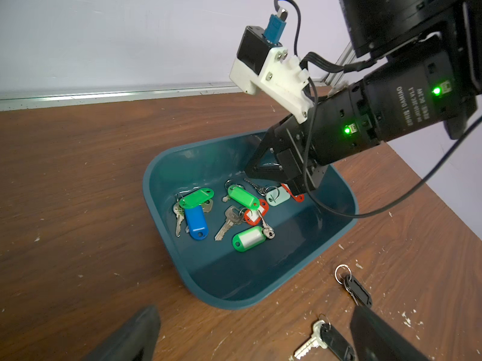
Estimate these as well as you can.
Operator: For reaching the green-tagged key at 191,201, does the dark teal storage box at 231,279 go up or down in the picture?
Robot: Up
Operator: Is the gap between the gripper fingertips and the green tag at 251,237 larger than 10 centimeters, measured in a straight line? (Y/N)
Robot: Y
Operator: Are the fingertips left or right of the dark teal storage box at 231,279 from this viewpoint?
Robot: Right
